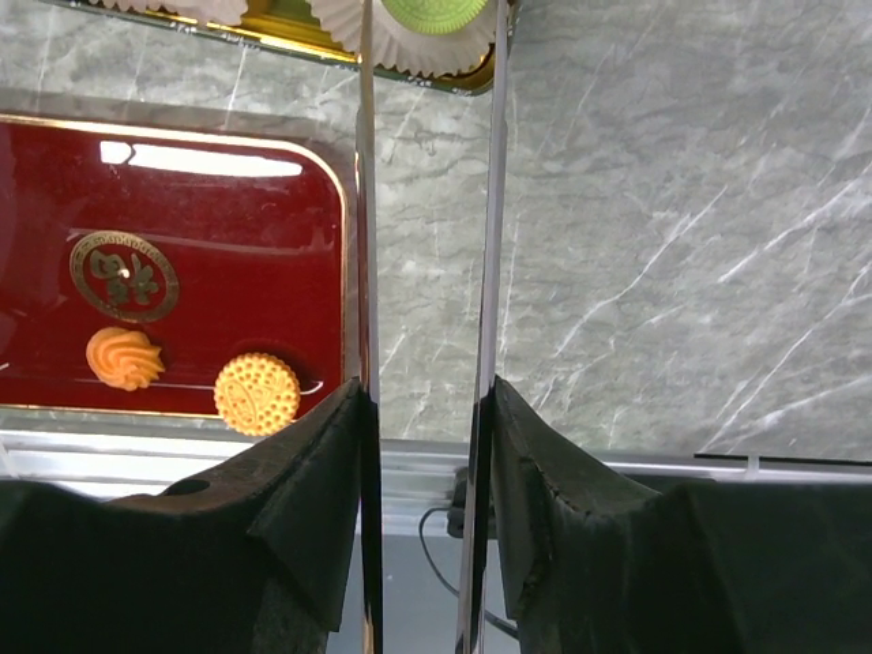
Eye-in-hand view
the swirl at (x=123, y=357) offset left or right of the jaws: Left by 17.8 centimeters
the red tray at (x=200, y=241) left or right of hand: Left
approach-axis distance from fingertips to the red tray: 12.7 centimeters
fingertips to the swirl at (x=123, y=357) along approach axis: 9.5 centimeters
